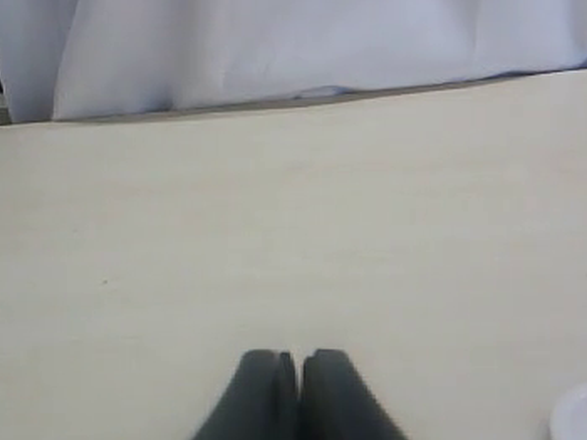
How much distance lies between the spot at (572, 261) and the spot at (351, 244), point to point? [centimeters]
They're about 12 centimeters apart.
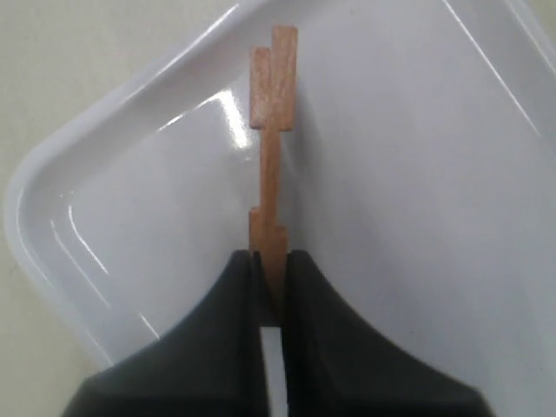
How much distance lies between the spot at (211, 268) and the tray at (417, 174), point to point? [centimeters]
They're about 8 centimeters apart.
